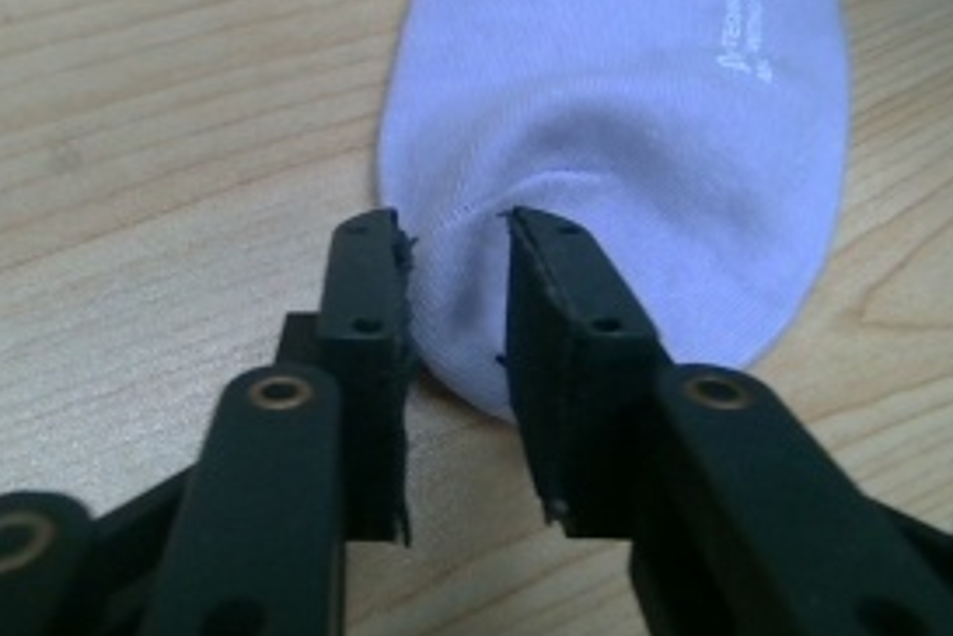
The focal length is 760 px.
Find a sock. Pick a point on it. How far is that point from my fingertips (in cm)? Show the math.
Where the fingertips would meet: at (442, 281), depth ≈ 11.4 cm
Sock: at (619, 92), depth ≈ 11.9 cm
Ahead = object depth − fingertip depth = 11.9 − 11.4 = 0.5 cm
Right of the fingertips ≈ 2.8 cm
Down from the fingertips ≈ -2.9 cm
Total distance = √(ahead² + right² + down²) = √(0.5² + 2.8² + (-2.9)²) = 4.1 cm
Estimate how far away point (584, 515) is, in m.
0.077
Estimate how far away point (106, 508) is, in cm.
10.4
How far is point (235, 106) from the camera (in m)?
0.131
